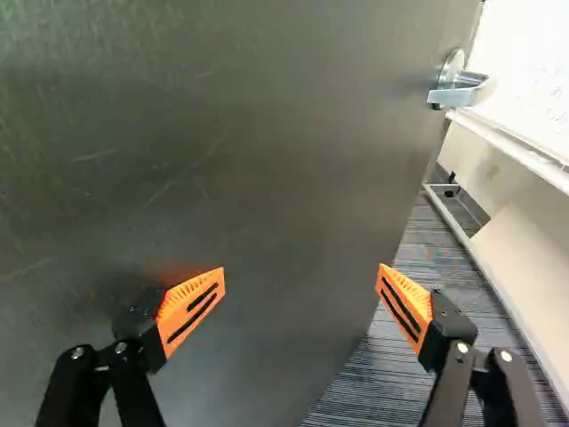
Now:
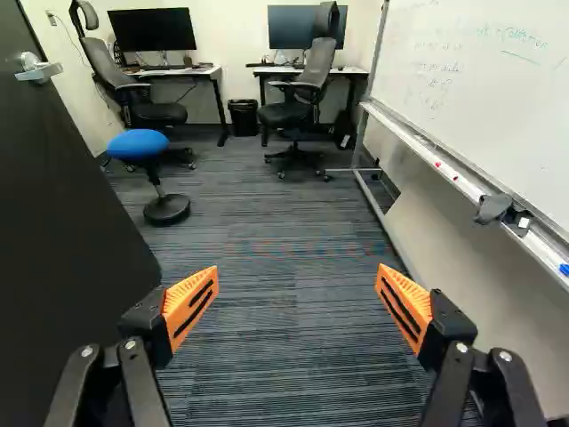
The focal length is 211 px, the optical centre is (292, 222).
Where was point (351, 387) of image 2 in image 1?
out of view
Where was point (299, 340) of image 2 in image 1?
[373, 383]
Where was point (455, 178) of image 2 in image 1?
out of view
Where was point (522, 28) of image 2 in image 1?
out of view
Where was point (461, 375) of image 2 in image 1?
on the gripper
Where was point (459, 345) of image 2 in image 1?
on the gripper
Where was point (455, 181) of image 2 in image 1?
out of view
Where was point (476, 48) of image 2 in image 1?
out of view
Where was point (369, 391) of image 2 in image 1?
out of view
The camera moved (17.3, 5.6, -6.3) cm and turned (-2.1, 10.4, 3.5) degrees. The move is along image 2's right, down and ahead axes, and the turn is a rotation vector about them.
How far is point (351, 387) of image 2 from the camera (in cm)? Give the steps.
Match in image 1: out of view, so can't triangulate
Depth ≈ 83.0 cm
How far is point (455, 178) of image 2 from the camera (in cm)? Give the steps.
Match in image 1: out of view, so can't triangulate
Depth ≈ 74.8 cm
